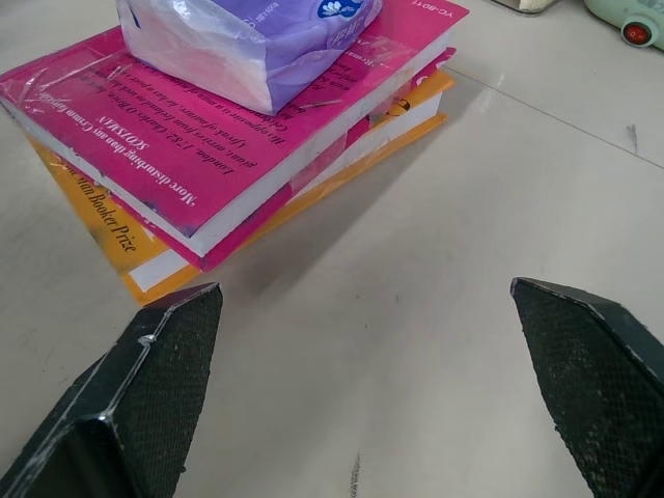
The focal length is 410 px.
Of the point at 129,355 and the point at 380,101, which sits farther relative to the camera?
the point at 380,101

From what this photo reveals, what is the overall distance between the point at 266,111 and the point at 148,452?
16.1cm

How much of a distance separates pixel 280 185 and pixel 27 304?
5.37 inches

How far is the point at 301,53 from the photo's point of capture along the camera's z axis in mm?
191

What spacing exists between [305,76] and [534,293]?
0.505 feet

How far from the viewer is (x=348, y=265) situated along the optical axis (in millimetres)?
215

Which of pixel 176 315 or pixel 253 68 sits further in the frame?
pixel 253 68

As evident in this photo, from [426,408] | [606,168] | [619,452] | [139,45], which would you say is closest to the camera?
[619,452]

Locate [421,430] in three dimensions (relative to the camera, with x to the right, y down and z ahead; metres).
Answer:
(0.039, 0.074, 0.165)

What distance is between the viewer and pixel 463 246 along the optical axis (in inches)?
8.81

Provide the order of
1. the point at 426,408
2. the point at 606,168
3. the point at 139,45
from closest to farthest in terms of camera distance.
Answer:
1. the point at 426,408
2. the point at 139,45
3. the point at 606,168

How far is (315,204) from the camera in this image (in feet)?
0.780

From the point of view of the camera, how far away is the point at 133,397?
6.0 cm

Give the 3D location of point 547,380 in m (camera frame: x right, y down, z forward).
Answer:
(0.047, 0.028, 0.085)

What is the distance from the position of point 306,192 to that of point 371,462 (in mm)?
135

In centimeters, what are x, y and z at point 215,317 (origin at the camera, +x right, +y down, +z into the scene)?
(-2.6, 1.6, 9.6)

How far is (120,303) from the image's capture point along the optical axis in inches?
7.87

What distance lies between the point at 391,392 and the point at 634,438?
11.9 cm

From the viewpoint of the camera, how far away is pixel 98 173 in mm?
174

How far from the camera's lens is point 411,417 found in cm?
16.8

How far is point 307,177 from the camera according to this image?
0.205 m

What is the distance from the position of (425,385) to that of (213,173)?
128mm

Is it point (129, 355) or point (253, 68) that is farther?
point (253, 68)
